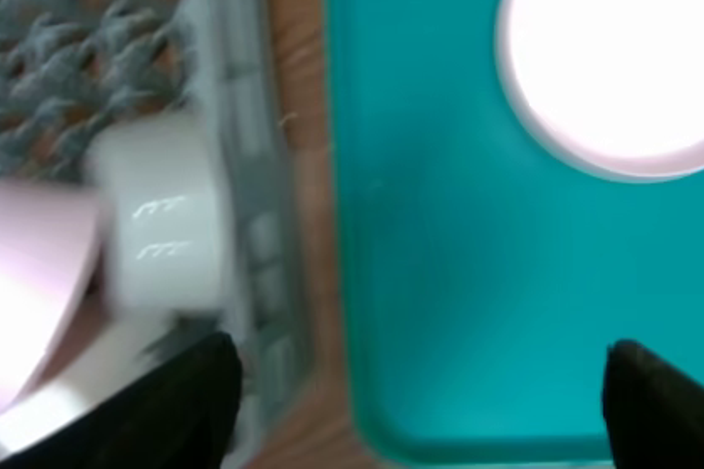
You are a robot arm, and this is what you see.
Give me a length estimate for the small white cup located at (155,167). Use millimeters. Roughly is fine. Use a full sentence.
At its longest, the small white cup located at (155,167) measures roughly 100mm.
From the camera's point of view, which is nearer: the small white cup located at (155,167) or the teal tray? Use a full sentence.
The small white cup located at (155,167) and the teal tray differ in depth, and the closer of them is the small white cup.
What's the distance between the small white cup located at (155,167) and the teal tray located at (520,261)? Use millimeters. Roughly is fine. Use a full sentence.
The distance from the small white cup located at (155,167) to the teal tray located at (520,261) is 234mm.
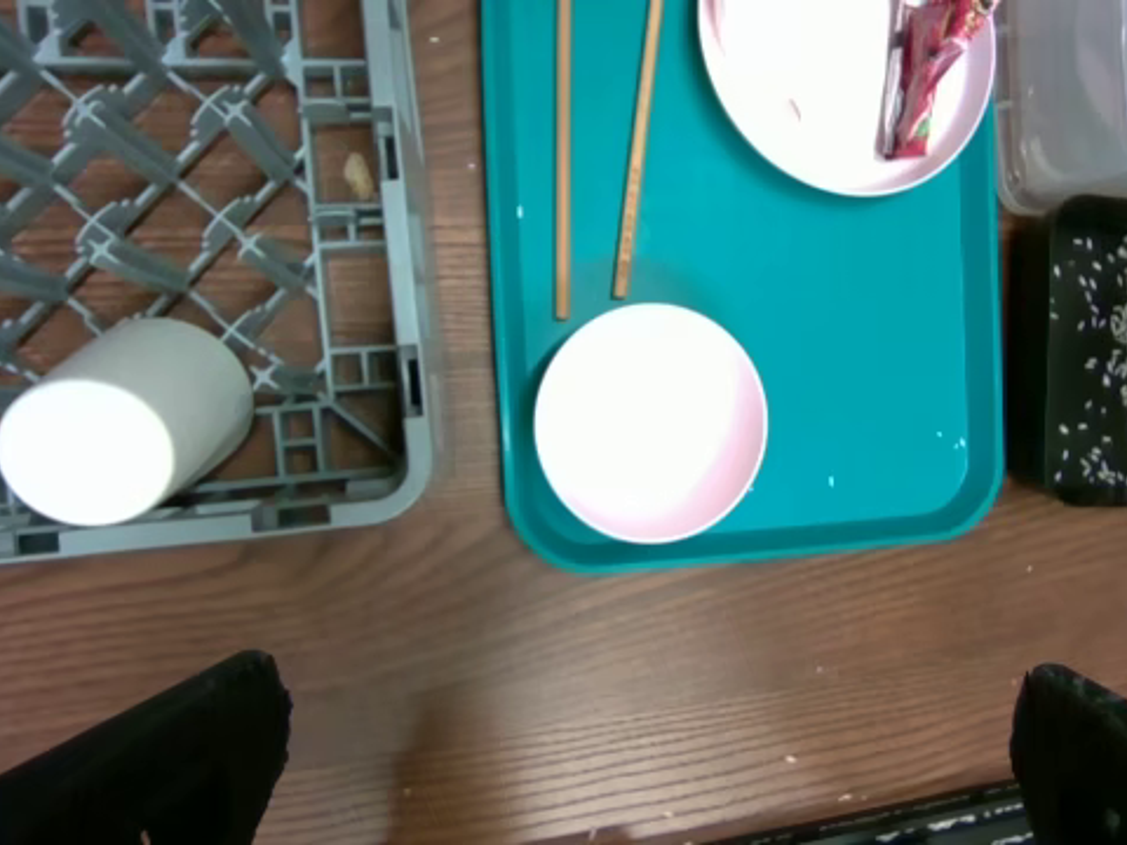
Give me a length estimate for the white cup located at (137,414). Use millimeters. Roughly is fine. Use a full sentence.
At its longest, the white cup located at (137,414) measures roughly 101mm.
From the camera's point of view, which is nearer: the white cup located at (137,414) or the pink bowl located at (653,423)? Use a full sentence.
The white cup located at (137,414) and the pink bowl located at (653,423) differ in depth, and the closer of them is the white cup.
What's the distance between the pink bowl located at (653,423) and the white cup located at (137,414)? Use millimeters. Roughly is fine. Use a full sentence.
The distance from the pink bowl located at (653,423) to the white cup located at (137,414) is 233mm.
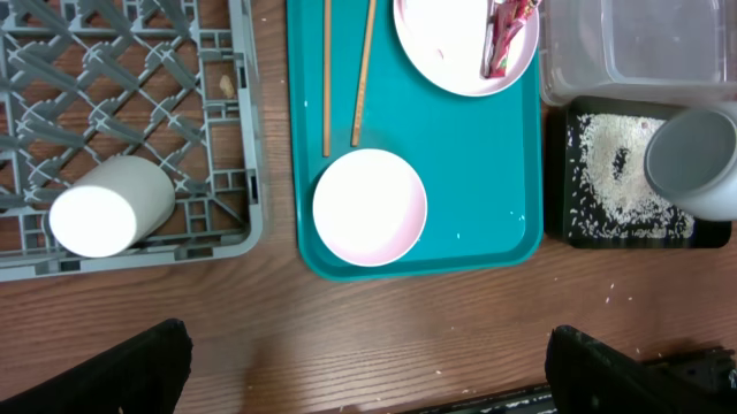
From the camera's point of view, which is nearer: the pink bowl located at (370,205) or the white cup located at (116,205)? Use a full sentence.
The pink bowl located at (370,205) and the white cup located at (116,205) differ in depth, and the closer of them is the white cup.
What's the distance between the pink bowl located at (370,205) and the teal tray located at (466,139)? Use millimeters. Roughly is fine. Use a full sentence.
The distance from the pink bowl located at (370,205) to the teal tray located at (466,139) is 149mm.
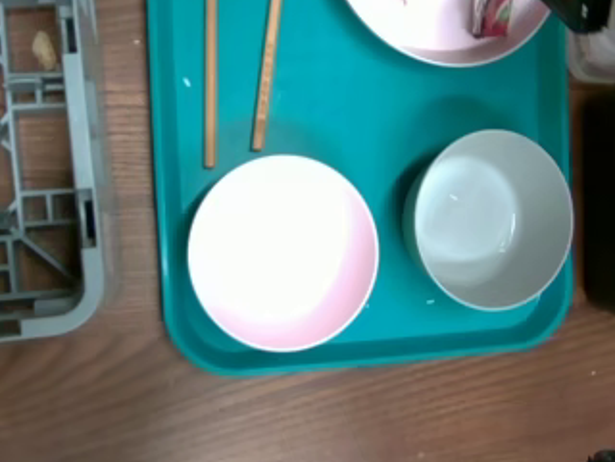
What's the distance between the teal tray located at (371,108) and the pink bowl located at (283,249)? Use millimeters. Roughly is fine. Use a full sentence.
The distance from the teal tray located at (371,108) to the pink bowl located at (283,249) is 121mm.
